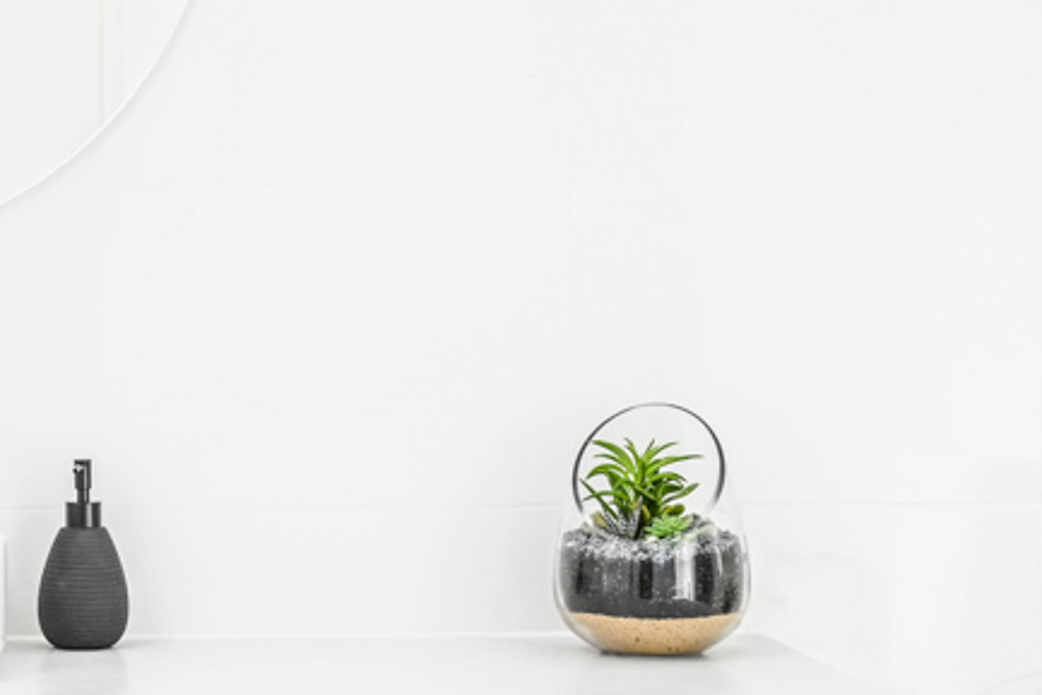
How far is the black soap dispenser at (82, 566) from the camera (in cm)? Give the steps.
Endpoints: (83, 459), (82, 650)
Physical size ≈ 19.1 cm
Size in pixels = √((83 − 82)² + (650 − 459)²) = 191 px
Focal length ≈ 1890 px
Depth = focal length × physical size ÷ size in pixels = 1890 × 19.1 ÷ 191 = 189.0 cm
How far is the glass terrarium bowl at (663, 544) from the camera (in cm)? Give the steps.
Endpoints: (652, 401), (652, 656)
Physical size ≈ 24.4 cm
Size in pixels = 656 − 401 = 255 px
Depth = focal length × physical size ÷ size in pixels = 1890 × 24.4 ÷ 255 = 180.8 cm
